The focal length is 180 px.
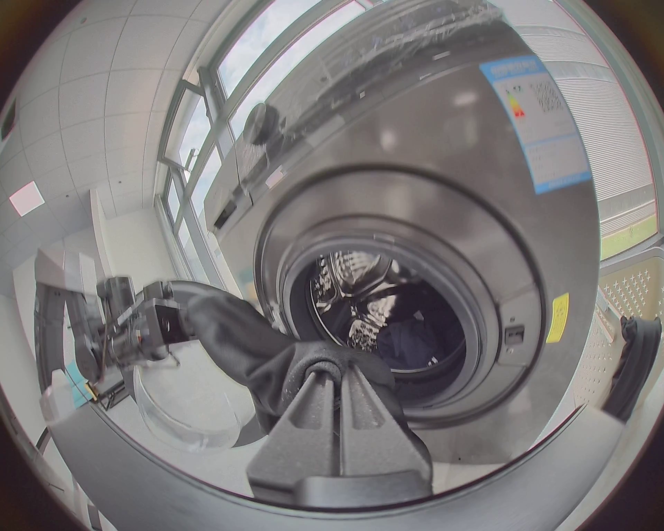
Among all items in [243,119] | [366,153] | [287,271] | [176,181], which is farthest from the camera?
[176,181]

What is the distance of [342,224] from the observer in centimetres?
20.2

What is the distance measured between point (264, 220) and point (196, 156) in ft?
7.774

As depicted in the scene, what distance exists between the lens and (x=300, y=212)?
22.6cm

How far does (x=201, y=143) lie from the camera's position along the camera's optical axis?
1.528 metres

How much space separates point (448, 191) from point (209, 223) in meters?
0.441

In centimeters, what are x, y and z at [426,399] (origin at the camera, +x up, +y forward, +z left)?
(-21.5, 22.5, -15.0)

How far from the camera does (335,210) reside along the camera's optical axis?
0.199 m

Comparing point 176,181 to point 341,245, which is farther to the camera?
point 176,181

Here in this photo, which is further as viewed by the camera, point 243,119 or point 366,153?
point 243,119

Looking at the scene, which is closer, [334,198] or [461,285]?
[461,285]

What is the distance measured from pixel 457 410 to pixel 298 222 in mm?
381

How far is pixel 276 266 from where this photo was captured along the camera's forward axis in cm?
29.8

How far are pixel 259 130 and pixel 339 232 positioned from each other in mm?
160

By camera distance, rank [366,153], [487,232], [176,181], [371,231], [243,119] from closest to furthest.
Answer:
[487,232] < [366,153] < [371,231] < [243,119] < [176,181]

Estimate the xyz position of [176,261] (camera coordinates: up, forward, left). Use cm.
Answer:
(5.7, 269.1, 291.6)

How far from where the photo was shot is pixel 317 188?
196 millimetres

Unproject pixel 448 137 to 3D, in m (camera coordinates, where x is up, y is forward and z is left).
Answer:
(0.100, 0.107, -0.091)

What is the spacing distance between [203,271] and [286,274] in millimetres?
2787

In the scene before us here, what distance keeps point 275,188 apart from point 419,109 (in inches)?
7.32

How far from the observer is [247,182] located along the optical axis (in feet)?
0.774

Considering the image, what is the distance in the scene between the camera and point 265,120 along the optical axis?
0.169m

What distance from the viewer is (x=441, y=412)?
0.706 feet
